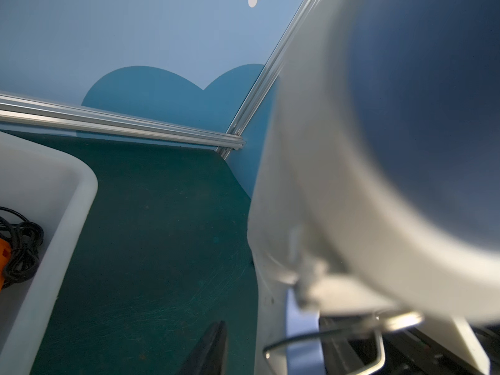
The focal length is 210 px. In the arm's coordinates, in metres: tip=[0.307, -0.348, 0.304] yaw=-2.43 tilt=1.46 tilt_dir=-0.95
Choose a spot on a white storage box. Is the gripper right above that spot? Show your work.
White storage box: pixel (33, 180)
Spot straight below the gripper: below the picture
Offset right in the picture: about -0.214 m
Offset up in the picture: about 0.173 m
Picture right, in the arm's axes = (cos(yaw), sin(yaw)) = (cos(-2.43), sin(-2.43)) = (-0.757, -0.653)
Picture up, in the arm's axes = (-sin(yaw), cos(yaw)) = (0.653, -0.757)
Move = offset right * picture right + offset up * picture up = -0.214 * (-0.757, -0.653) + 0.173 * (0.653, -0.757) = (0.275, 0.009) m
New position = tip + move = (0.307, -0.348) + (0.275, 0.009) = (0.582, -0.339) m
Length of the move = sqrt(0.275^2 + 0.009^2) = 0.275 m
Lined up (within 0.02 m)? 0.275 >= 0.02, so no
